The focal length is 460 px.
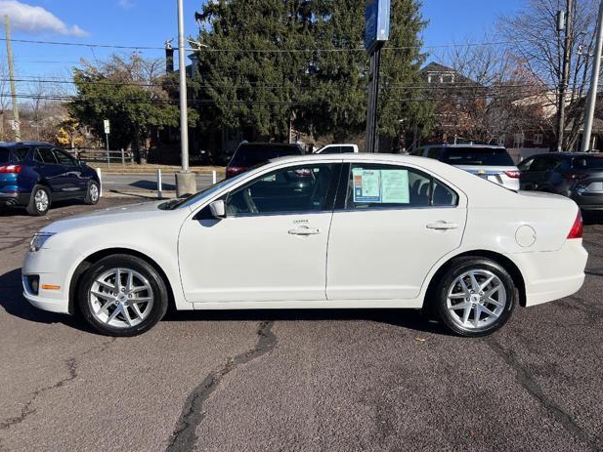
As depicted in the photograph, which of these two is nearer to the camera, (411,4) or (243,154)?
(243,154)

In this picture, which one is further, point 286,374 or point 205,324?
point 205,324

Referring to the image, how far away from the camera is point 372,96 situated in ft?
27.8

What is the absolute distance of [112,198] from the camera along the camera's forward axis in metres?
14.4

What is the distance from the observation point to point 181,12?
13830mm

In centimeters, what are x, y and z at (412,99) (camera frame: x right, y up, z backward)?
(794, 905, -3253)

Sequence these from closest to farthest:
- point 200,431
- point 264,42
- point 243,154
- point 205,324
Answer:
point 200,431 < point 205,324 < point 243,154 < point 264,42

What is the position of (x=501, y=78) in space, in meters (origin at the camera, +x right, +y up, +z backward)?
(13.55, 9.98, -30.88)

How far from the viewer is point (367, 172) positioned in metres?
4.05

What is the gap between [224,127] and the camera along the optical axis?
34.6 meters

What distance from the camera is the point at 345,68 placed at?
3137 cm

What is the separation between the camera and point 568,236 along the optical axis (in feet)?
13.2

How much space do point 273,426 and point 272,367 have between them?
2.41ft

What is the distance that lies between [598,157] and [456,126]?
85.4ft

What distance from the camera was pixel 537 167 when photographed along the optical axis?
34.8 feet

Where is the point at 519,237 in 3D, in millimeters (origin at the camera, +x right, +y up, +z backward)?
(1888, -102, -3949)

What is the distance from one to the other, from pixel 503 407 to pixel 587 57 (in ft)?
85.6

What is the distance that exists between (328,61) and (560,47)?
13.9 m

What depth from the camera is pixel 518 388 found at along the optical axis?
3.20 meters

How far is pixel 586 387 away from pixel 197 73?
109 ft

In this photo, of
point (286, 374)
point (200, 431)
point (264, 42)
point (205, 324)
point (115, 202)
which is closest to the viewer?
point (200, 431)

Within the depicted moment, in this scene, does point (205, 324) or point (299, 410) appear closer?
point (299, 410)

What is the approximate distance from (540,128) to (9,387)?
120 ft
